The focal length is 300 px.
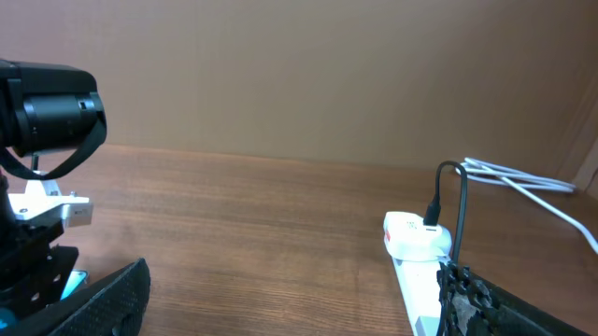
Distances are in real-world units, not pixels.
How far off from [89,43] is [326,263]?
23.47 inches

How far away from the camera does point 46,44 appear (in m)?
0.580

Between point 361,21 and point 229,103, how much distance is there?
0.290 meters

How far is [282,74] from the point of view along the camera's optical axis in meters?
0.580

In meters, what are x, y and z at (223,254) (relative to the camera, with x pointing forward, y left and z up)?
(0.372, 0.089, -0.107)

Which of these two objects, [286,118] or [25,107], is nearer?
[25,107]

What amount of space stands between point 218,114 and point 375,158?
0.339 metres

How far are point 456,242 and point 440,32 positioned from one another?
14.67 inches

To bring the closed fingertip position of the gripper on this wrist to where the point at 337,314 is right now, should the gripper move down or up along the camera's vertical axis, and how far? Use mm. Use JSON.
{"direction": "down", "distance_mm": 114}

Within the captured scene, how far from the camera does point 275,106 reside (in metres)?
0.607

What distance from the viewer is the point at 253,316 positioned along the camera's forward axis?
29.6 centimetres

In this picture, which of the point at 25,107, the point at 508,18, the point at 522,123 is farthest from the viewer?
the point at 522,123

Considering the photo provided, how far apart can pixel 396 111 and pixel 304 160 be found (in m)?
0.210

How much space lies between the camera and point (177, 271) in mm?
342

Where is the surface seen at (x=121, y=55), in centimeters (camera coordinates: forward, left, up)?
(58.1, 33.6, 21.6)

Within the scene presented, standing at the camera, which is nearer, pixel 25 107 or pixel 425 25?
pixel 25 107

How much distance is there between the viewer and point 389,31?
538 millimetres

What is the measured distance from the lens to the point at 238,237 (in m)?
0.404

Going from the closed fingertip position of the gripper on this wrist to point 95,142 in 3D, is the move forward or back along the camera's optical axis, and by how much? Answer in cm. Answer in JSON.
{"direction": "forward", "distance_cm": 15.3}

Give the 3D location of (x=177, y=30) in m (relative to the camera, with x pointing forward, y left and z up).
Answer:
(0.555, 0.218, 0.253)

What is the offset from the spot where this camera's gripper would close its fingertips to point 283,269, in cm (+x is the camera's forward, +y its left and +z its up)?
(26.1, 1.4, -8.5)

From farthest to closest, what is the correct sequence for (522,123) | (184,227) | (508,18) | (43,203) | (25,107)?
(522,123) > (508,18) > (184,227) > (43,203) > (25,107)

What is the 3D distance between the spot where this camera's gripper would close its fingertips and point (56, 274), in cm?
24.3

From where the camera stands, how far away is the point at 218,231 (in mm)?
411

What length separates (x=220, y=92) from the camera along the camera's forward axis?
601 millimetres

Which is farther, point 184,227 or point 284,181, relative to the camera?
point 284,181

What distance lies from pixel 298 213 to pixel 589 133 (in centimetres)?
60.6
